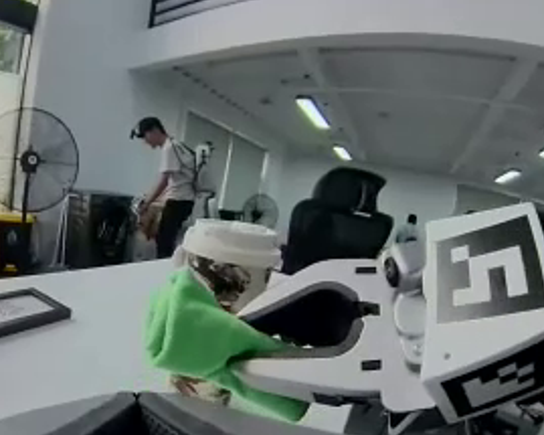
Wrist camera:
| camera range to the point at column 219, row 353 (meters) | 0.19 |
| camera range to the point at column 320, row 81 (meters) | 3.56 |
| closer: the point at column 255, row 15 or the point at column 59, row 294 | point at column 59, row 294 |
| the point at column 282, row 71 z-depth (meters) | 3.78 |
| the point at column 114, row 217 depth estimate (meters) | 2.55 |
